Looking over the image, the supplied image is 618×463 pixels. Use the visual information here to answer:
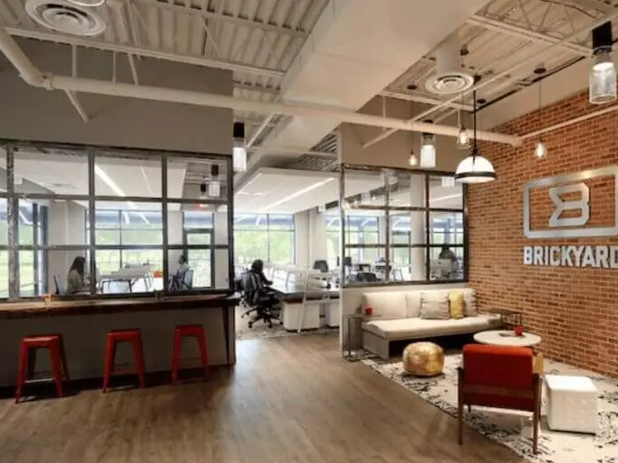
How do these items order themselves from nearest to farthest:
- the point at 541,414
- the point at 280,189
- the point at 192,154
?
1. the point at 541,414
2. the point at 192,154
3. the point at 280,189

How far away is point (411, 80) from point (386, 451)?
448 centimetres

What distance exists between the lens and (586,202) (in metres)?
4.83

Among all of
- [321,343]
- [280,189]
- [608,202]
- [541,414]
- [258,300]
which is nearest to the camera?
[541,414]

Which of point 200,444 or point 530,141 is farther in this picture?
point 530,141

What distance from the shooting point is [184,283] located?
6602 millimetres

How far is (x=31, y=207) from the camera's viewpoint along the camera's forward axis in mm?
8413

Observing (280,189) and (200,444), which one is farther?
(280,189)

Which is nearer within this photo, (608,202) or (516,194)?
(608,202)

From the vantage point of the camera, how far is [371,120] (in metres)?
4.89

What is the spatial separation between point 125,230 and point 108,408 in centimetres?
1005

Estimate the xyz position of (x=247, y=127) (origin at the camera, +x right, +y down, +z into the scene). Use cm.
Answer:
(-109, -193, 828)

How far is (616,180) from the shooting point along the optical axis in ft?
14.7

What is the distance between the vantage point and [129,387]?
4.95m

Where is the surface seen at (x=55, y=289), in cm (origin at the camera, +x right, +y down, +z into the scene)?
(-324, 77, 596)

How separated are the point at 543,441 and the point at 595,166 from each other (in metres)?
3.37

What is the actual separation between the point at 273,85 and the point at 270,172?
2631 mm

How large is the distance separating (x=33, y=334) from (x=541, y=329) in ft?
20.7

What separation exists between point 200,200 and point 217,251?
796 mm

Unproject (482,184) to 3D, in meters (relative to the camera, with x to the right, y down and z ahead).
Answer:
(2.89, -0.77, 6.80)

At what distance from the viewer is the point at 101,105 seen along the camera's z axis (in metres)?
5.49

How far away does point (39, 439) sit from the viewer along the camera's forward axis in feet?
12.1

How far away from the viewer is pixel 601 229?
463 centimetres
